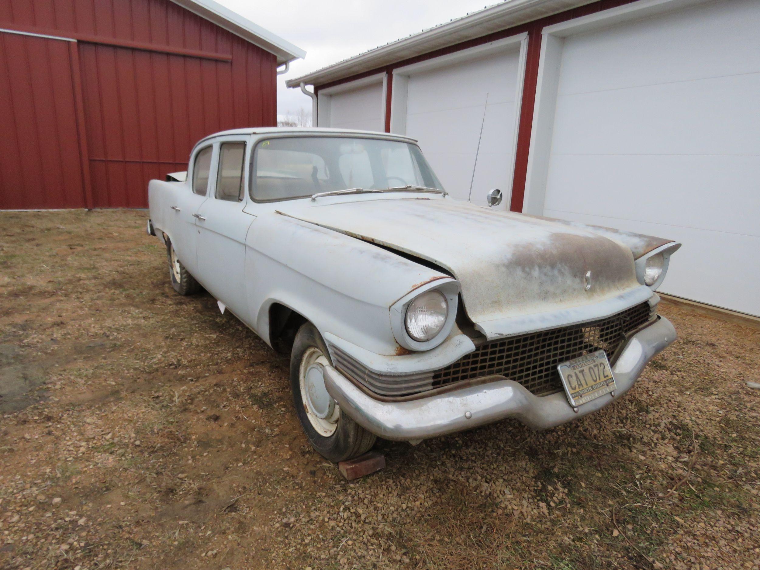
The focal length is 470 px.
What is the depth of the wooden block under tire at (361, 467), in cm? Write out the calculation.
Edges: (340, 472), (384, 457)
Physical span: about 21.0 cm
Span in pixels = sqrt((384 - 340)^2 + (472 - 457)^2) = 46 px
Depth = focal length * physical span / span in pixels = 470 * 21.0 / 46 = 214.6 cm
